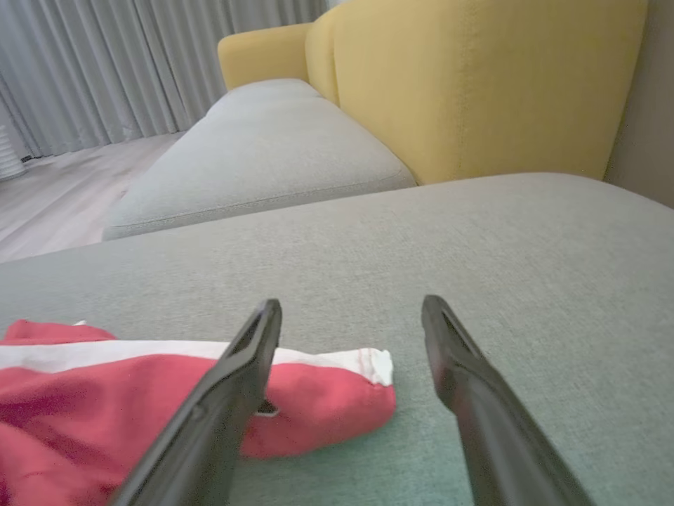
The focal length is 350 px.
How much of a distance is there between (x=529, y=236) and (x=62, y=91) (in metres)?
4.054

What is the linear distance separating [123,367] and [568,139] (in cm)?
64.7

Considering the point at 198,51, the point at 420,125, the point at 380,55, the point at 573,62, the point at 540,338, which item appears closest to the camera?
the point at 540,338

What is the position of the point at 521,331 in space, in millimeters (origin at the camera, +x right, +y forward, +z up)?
(110, 199, -46)

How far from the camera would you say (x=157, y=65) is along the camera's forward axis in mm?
3162

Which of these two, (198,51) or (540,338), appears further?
(198,51)

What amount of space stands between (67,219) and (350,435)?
199.8 cm

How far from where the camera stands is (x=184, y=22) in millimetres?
3061

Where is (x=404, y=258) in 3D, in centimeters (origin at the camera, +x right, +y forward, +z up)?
(5.4, 27.6, -0.4)

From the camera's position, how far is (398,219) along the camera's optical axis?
34.2cm

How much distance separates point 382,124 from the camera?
0.857 meters

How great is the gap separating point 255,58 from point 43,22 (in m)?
1.915

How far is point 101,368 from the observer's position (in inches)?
5.18

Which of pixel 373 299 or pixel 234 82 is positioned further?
pixel 234 82

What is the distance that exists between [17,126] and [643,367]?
4.403 meters

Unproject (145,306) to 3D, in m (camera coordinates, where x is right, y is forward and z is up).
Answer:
(-0.143, 0.259, -0.040)

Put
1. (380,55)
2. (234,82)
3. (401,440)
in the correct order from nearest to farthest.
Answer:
(401,440), (380,55), (234,82)

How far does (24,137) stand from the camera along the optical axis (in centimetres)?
319.7

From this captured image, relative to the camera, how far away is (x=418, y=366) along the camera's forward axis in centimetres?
18.5

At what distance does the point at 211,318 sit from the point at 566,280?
9.70 inches

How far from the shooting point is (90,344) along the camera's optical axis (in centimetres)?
16.5

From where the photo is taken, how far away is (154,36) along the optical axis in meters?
3.062

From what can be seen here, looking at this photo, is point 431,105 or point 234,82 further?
point 234,82
